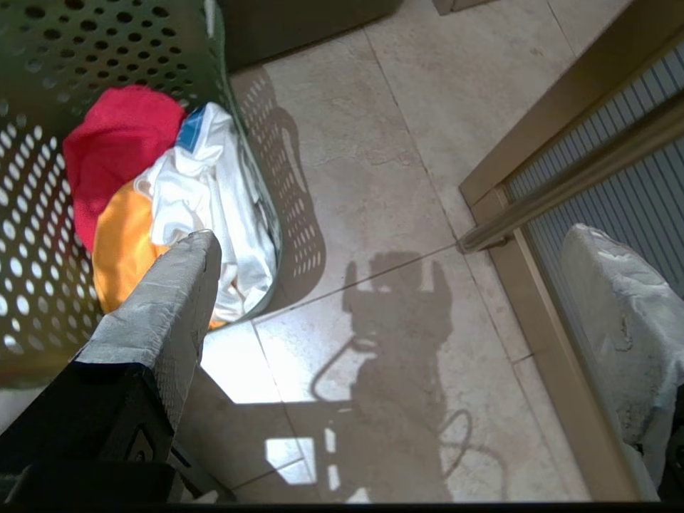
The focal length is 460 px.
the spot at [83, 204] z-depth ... 63 cm
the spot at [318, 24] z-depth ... 73 cm
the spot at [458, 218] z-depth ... 74 cm
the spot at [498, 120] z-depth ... 78 cm
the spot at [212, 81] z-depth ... 65 cm
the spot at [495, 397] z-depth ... 67 cm
